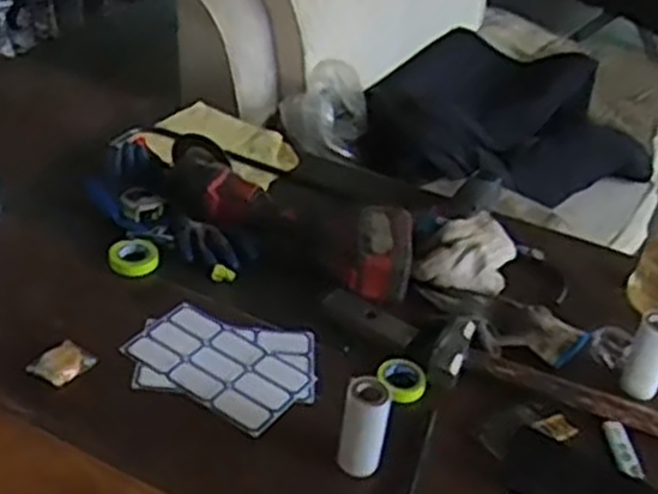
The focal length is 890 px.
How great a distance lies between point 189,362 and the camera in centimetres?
103.7

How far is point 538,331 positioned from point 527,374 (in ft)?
0.29

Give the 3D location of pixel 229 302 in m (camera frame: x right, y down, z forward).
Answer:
(-0.129, 0.072, 1.154)

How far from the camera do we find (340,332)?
1.12 m

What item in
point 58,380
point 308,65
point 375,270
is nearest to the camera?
point 58,380

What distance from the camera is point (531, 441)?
0.97 metres

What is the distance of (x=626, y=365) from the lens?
41.74 inches

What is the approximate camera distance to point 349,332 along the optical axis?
3.632 feet

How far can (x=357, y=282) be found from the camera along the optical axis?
1.15 metres

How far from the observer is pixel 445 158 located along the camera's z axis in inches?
67.15

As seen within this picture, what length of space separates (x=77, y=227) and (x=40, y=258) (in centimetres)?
8.9

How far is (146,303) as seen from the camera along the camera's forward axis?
3.613 feet

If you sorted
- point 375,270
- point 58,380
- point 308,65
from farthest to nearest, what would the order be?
1. point 308,65
2. point 375,270
3. point 58,380

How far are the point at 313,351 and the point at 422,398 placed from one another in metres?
0.14

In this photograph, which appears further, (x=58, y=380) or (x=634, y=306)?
(x=634, y=306)

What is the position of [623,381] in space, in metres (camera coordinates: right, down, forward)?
(0.337, 0.154, 1.061)

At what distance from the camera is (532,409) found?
99.5cm

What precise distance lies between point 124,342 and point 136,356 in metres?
0.03

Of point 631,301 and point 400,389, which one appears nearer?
point 400,389

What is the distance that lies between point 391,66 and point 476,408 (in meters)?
1.61

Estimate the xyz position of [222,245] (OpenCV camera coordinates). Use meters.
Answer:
(-0.143, -0.002, 1.189)

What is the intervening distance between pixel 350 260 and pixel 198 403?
27.6 centimetres
